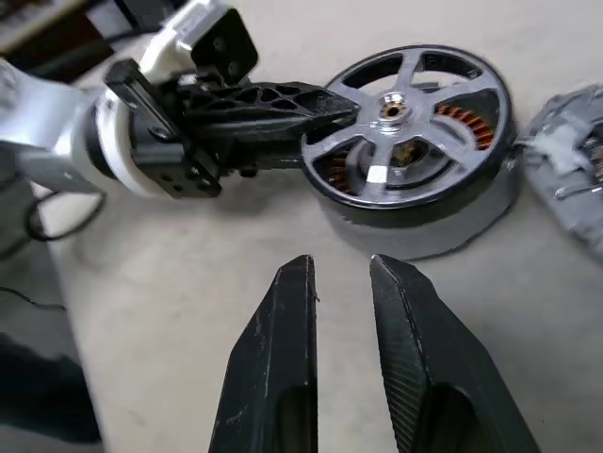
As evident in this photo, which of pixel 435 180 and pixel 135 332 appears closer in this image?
pixel 435 180

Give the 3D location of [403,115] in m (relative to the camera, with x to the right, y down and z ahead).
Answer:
(0.040, -0.041, 0.138)

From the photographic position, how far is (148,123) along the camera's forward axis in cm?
16.1

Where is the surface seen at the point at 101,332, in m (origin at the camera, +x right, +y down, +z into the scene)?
(-0.106, 0.058, 0.203)

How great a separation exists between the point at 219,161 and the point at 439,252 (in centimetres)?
10.5

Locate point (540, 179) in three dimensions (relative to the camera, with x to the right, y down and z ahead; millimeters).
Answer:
(87, -17, 131)

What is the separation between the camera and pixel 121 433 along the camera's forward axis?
0.538 ft

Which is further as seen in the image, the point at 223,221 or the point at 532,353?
the point at 223,221

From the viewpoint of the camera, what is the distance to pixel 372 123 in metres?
0.143

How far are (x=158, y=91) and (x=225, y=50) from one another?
47 millimetres

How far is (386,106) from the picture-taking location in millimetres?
144

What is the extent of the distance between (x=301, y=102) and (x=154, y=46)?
7.4cm

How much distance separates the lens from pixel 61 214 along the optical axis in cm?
28.2

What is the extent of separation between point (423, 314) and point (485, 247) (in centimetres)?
9.3

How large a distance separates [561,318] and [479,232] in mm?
41

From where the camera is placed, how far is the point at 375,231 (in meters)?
0.146

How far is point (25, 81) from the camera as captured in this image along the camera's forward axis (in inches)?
7.79

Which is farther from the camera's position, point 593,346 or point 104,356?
point 104,356

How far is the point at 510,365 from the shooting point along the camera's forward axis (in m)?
0.122

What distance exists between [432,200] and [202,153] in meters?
0.100

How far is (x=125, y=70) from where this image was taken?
142mm
